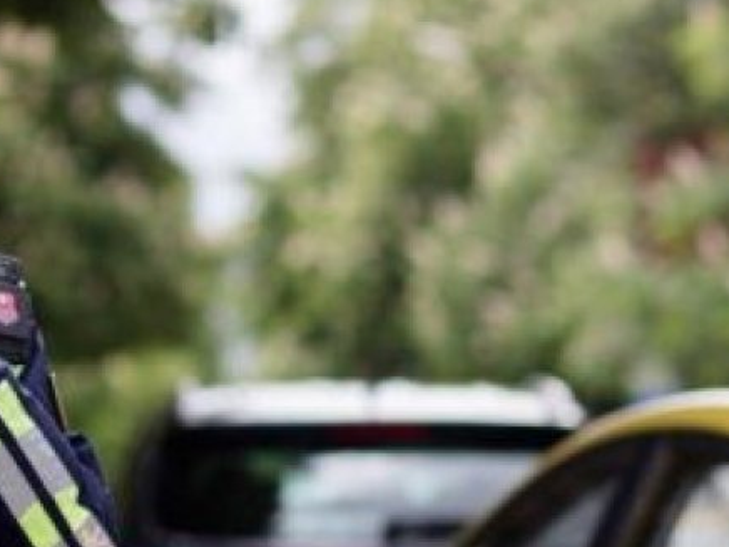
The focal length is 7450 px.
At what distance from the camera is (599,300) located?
7481 cm

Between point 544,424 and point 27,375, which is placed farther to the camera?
point 544,424

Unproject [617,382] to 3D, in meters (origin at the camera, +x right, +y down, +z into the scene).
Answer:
(2.57, 1.10, 75.57)

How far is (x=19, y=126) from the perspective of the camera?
6576cm

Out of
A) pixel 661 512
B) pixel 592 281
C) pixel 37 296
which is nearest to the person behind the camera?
pixel 661 512

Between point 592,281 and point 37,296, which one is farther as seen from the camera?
point 592,281

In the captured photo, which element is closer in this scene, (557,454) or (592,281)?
(557,454)

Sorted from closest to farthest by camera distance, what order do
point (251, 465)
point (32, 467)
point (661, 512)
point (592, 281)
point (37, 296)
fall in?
1. point (32, 467)
2. point (661, 512)
3. point (251, 465)
4. point (37, 296)
5. point (592, 281)

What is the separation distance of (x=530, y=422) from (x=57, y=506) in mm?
11720

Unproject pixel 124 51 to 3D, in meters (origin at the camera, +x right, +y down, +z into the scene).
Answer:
(-1.75, -1.62, 54.15)

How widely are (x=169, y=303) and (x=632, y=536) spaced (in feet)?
183

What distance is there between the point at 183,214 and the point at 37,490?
211 ft

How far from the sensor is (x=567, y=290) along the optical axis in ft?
257

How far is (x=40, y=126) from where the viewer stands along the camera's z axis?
65825 millimetres

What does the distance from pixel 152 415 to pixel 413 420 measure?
3.92 ft

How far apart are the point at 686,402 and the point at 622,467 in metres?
0.32

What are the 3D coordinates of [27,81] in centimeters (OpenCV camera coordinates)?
(-295, -168, 6507)

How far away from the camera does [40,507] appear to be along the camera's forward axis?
875 centimetres

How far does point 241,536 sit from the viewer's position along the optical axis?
20.0 meters

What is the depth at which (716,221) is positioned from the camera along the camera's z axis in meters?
73.2

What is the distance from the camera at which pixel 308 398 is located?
68.4 feet

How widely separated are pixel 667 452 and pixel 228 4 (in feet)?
97.1

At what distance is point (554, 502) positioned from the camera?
14.2 metres
